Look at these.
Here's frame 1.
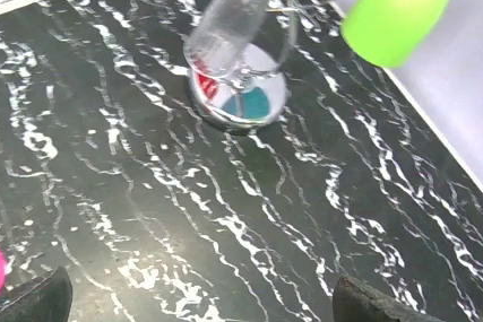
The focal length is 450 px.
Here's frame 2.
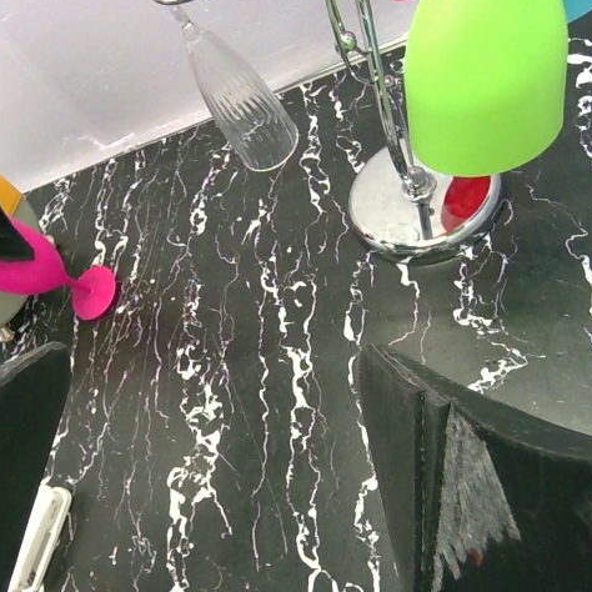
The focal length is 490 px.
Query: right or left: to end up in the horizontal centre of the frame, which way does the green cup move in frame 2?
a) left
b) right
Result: a)
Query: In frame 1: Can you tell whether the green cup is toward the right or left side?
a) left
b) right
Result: b)
